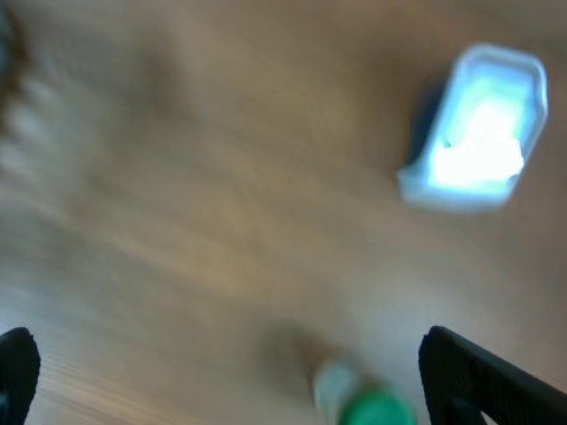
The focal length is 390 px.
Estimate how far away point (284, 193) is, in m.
0.395
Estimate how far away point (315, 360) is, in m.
0.400
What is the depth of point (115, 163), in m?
0.373
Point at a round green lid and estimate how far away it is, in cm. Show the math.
Location: (378, 407)
Edges: (346, 407), (410, 407)
Size in pixels = 410 − 346 = 64 px
Actual size ≈ 5.5 cm
Depth = focal length × actual size ÷ size in pixels = 390 × 5.5 ÷ 64 = 33.5 cm
